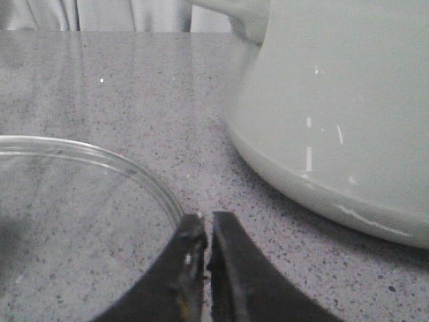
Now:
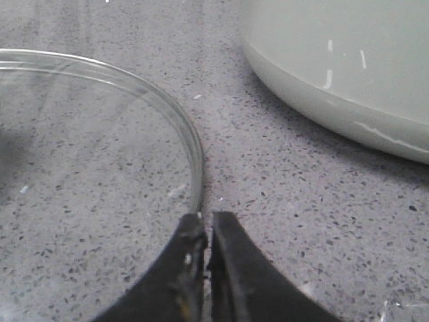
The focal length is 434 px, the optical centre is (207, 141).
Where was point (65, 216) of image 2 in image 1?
[58, 307]
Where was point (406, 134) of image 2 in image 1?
[379, 218]
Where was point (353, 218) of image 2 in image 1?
[335, 301]
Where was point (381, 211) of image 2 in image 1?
[362, 292]
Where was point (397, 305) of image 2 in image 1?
out of view
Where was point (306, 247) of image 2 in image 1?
out of view
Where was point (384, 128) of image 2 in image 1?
[359, 212]
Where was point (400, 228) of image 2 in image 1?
[380, 310]
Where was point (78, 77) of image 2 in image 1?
[72, 159]
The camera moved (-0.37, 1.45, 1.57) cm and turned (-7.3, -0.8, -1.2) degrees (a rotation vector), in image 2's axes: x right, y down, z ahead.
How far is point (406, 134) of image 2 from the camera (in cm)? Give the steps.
In image 1: (379, 218)
Lens distortion: small
Corrected for the turn = (379, 218) rotated by (7.3, 0.8, 1.2) degrees = (382, 166)
Disparity in y = 166 - 134 = 32 px
Pixels from centre = 166 - 141 = 25 px
Depth = (focal length * move down - pixels from centre * move ahead) / disparity = (434 * 1.45 - 25 * 1.57) / 32 = (629.3 - 39.25) / 32 = 590.05 / 32 = 18.4 cm
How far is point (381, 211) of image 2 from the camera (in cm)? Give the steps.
In image 1: (362, 292)
Lens distortion: small
Corrected for the turn = (362, 292) rotated by (7.3, 0.8, 1.2) degrees = (361, 236)
Disparity in y = 236 - 211 = 25 px
Pixels from centre = 236 - 141 = 95 px
Depth = (focal length * move down - pixels from centre * move ahead) / disparity = (434 * 1.45 - 95 * 1.57) / 25 = (629.3 - 149.15) / 25 = 480.15 / 25 = 19.2 cm
